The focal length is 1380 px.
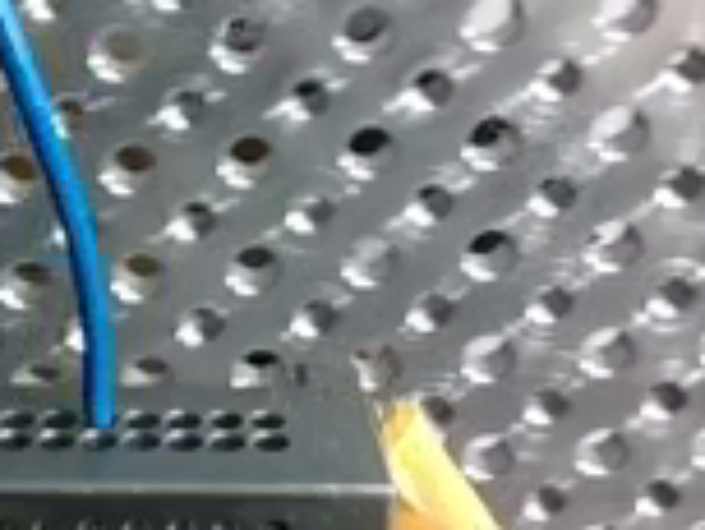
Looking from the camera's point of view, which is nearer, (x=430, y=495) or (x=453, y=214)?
(x=430, y=495)

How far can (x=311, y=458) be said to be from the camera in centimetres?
12.0

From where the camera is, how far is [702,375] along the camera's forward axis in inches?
10.16

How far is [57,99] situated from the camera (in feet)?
0.743

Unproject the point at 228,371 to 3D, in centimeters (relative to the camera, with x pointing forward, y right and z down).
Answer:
(24.9, -2.2, 1.9)

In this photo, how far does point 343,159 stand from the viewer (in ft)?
0.773

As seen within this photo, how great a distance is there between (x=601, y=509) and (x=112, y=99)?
0.118 meters

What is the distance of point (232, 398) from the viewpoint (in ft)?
0.414

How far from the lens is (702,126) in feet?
0.786

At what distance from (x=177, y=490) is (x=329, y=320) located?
13.5 cm

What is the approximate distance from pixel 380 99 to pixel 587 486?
0.276 ft

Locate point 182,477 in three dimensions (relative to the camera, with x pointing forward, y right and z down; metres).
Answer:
(0.115, -0.014, 0.018)

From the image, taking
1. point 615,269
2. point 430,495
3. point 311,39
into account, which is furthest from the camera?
point 615,269

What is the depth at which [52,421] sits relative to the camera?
0.400ft

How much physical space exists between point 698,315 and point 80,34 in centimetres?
11.7

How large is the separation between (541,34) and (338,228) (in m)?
0.045

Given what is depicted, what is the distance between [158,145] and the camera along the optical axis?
0.231 m

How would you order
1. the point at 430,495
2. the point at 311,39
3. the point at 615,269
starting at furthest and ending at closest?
the point at 615,269 → the point at 311,39 → the point at 430,495

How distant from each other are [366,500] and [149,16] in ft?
0.411

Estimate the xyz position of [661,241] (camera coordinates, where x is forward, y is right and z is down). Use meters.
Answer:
(0.247, 0.051, -0.004)

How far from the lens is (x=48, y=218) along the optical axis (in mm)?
234

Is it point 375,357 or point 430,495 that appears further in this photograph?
point 375,357

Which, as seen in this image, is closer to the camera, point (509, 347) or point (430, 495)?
point (430, 495)
